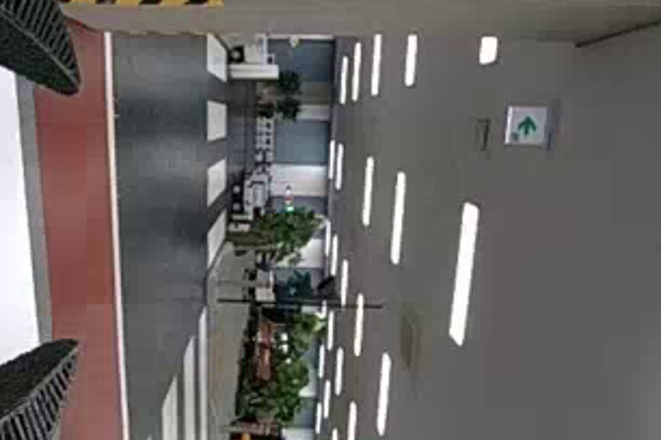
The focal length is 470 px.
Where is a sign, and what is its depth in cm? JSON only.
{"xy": [525, 117], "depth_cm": 278.2}
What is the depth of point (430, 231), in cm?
514.8
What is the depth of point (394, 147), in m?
6.949
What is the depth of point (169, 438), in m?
4.780
